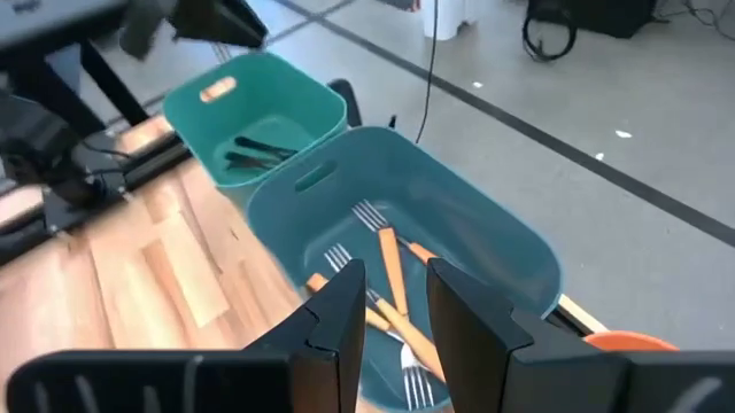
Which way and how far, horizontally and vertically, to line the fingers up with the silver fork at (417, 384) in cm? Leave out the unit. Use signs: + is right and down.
[+4.0, +22.5]
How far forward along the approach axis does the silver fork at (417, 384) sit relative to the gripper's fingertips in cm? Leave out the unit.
17.5
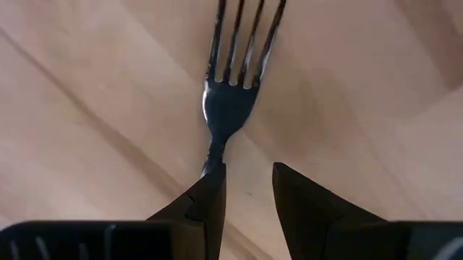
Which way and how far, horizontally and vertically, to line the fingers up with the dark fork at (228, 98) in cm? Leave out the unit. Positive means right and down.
[-1.1, -3.2]
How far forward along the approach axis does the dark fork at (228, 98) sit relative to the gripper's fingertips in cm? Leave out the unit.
0.7
